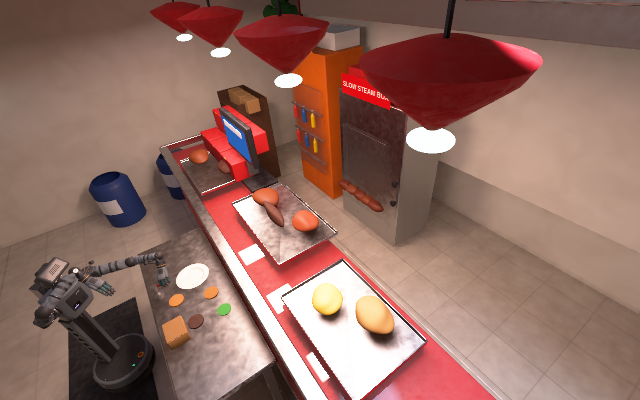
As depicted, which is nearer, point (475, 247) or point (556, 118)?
point (556, 118)

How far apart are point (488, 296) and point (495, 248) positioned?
72.6 centimetres

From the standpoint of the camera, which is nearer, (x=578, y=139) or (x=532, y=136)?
(x=578, y=139)

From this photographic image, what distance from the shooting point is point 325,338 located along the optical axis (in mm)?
1793

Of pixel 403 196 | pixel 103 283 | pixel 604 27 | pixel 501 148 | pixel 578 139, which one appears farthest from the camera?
pixel 403 196

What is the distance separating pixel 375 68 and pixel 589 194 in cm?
266.3

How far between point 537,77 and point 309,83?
236.0 cm

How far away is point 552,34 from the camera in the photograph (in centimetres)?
167.2

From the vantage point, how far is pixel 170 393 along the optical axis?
260.7 centimetres

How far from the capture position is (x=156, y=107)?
4.527 m

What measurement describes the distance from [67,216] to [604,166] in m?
6.307

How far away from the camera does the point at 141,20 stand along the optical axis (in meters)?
3.957

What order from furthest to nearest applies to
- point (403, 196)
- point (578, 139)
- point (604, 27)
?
point (403, 196)
point (578, 139)
point (604, 27)

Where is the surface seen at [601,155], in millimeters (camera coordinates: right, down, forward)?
(2071, -327, 2246)

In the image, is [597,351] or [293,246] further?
[597,351]

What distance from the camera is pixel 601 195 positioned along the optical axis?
234.6 cm

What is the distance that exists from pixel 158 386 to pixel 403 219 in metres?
2.883

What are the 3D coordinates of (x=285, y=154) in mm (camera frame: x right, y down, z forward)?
(-652, -860, 5772)

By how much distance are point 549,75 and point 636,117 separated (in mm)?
609

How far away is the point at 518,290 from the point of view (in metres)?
3.127

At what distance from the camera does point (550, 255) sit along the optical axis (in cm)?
331.2

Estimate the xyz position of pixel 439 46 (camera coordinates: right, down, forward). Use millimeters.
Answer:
(256, -329, 653)

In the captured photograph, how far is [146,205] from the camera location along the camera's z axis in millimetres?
4811
